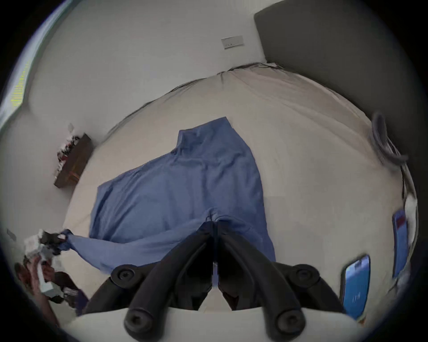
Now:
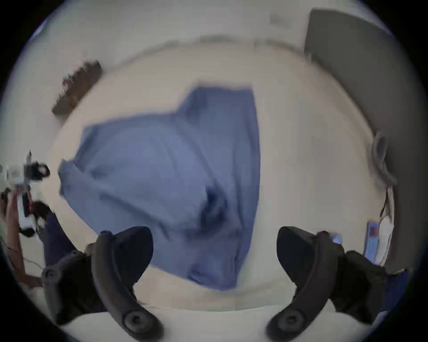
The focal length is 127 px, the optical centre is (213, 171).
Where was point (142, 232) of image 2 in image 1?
on the gripper
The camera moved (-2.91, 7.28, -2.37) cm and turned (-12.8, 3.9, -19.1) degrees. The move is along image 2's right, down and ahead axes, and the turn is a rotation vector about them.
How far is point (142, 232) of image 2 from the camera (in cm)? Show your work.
In image 1: it moves with the camera, so can't triangulate
Estimated depth ≈ 7.7 cm
